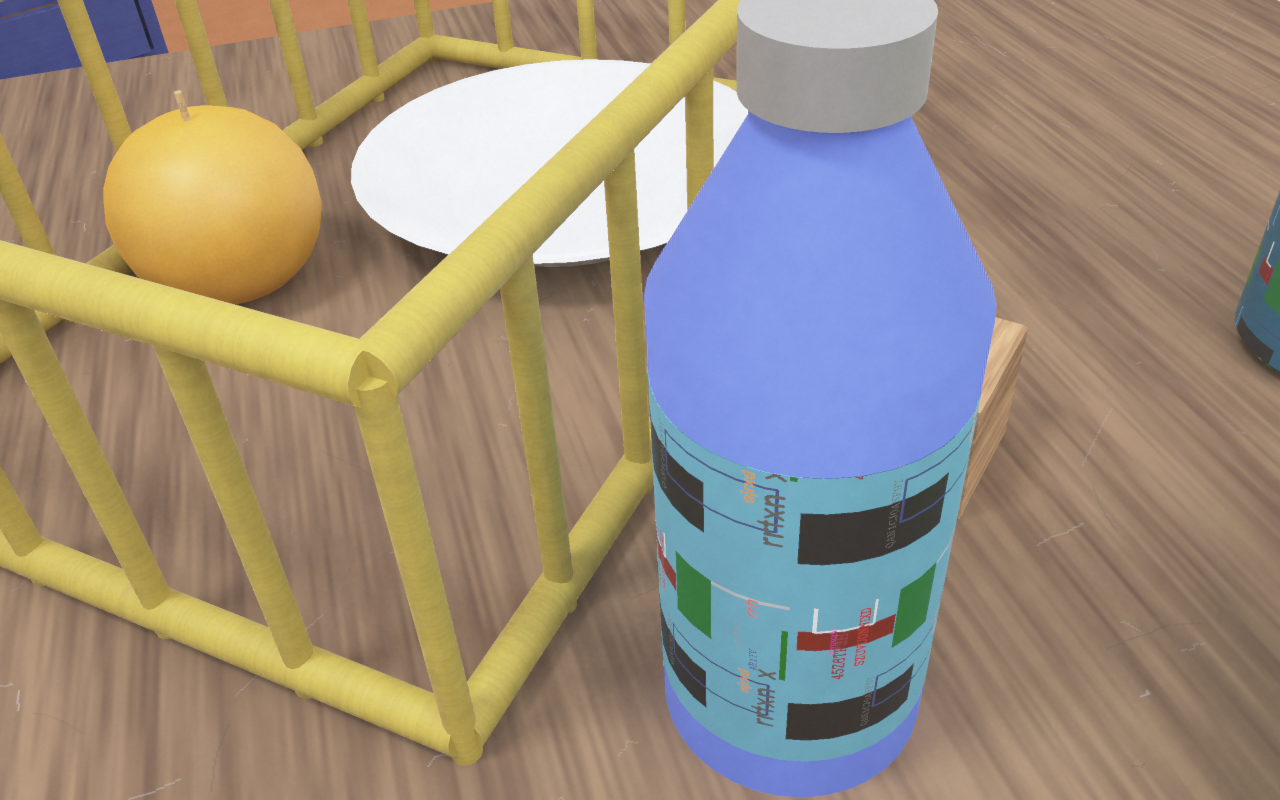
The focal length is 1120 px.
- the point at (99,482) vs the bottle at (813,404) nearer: The bottle at (813,404)
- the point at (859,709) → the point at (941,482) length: 6.1 cm
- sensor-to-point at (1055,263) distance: 41.4 cm
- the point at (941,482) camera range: 20.1 cm
